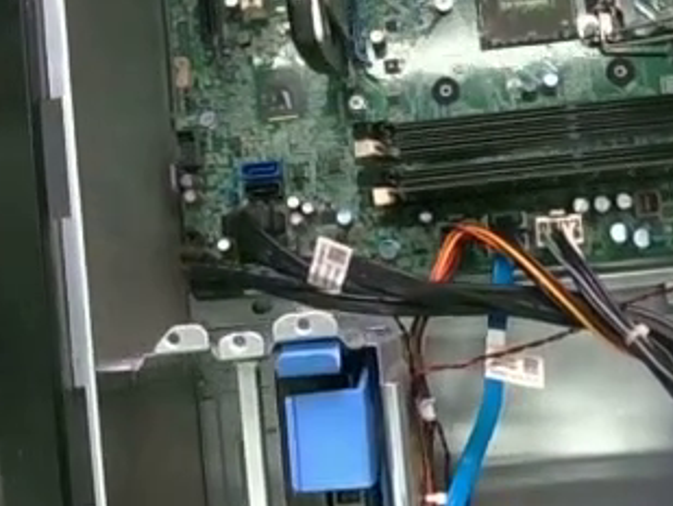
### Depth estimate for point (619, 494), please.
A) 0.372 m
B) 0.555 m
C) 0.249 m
A

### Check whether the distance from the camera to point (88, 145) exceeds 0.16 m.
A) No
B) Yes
B

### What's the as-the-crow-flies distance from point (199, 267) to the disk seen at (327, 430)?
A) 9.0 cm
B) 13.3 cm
B

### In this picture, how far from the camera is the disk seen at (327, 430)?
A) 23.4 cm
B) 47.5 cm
A

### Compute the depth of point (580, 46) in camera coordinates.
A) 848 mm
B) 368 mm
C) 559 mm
B

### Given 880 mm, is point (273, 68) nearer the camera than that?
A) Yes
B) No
A

